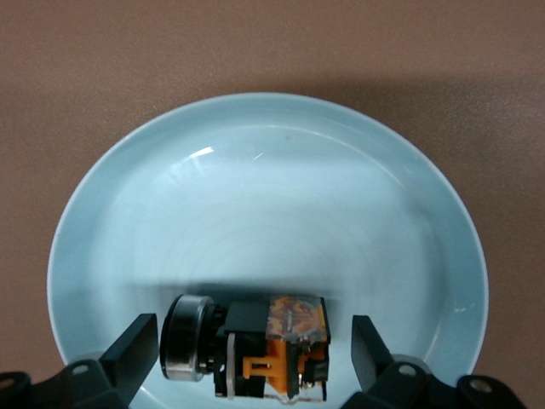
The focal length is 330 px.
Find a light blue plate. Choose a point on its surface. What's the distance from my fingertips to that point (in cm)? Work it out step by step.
Where the fingertips would meet: at (254, 333), depth ≈ 16.4 cm
Light blue plate: at (239, 196), depth ≈ 14.3 cm
Ahead = object depth - fingertip depth = 14.3 - 16.4 = -2.1 cm
Right of the fingertips ≈ -0.5 cm
Down from the fingertips ≈ -6.7 cm
Straight-line distance = √(ahead² + right² + down²) = √((-2.1)² + (-0.5)² + (-6.7)²) = 7.0 cm
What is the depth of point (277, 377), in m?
0.125
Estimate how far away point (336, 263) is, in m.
0.150
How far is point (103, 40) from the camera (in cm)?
13.4
